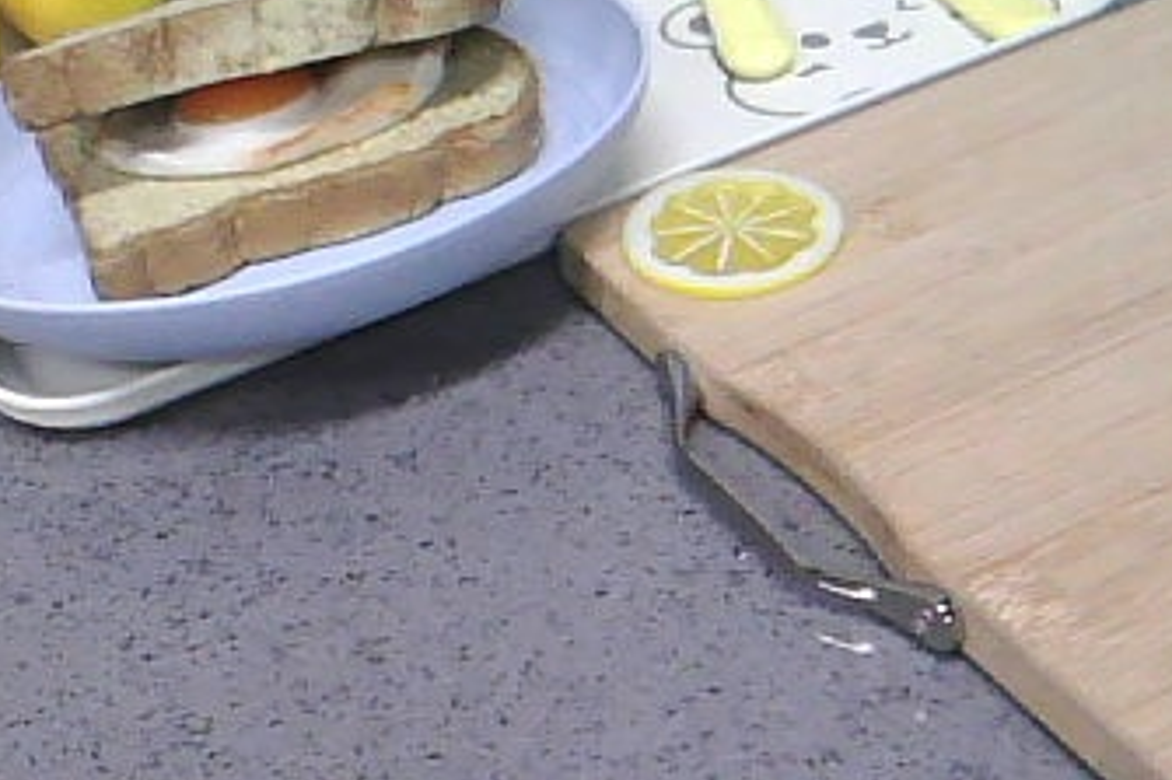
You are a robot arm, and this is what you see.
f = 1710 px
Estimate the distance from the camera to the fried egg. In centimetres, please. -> 47.6
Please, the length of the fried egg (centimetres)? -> 9.8
